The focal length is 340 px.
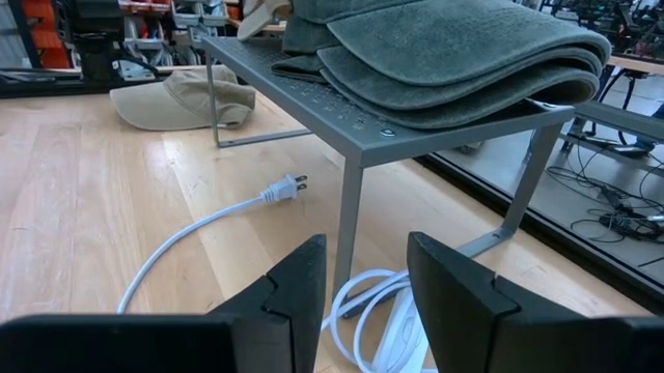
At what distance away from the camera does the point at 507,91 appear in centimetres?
20.1

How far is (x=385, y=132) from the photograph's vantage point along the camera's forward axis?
194 mm

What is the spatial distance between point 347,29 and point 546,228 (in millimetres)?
287

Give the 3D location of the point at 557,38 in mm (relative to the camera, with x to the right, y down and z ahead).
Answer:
(119, -81, 177)

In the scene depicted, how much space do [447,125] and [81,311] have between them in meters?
0.272

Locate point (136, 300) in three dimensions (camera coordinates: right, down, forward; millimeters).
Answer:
(-143, 80, 240)

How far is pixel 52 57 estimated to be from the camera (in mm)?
2522

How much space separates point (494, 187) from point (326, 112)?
0.287 m

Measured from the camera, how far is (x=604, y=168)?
2.239 metres

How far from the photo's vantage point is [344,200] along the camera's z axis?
0.650 ft

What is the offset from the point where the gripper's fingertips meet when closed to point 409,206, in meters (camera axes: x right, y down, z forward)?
(0.075, 0.000, 0.273)

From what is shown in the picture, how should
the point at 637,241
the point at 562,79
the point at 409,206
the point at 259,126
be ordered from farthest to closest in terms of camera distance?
the point at 637,241 → the point at 259,126 → the point at 409,206 → the point at 562,79

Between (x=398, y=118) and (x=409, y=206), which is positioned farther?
(x=409, y=206)

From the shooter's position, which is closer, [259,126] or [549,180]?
[259,126]

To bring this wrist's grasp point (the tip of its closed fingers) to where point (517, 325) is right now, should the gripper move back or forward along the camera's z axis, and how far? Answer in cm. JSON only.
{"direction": "back", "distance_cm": 5.6}

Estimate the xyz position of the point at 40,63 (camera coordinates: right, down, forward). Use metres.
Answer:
(-2.207, -0.956, 2.501)

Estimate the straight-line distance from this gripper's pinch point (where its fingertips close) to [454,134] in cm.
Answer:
12.4

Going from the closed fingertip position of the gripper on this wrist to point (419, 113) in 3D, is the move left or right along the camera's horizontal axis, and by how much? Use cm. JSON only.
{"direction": "right", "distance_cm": 4.2}

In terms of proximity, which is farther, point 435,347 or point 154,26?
point 154,26

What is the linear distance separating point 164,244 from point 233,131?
10.22 inches

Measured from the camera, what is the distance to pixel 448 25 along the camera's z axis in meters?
0.201

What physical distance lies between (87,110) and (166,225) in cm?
36.2

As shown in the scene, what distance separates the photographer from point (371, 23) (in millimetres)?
228

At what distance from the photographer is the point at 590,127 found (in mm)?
2301

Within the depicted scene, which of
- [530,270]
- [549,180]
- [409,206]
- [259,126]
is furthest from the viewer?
[549,180]

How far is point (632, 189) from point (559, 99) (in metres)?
2.569

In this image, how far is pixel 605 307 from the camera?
10.95 inches
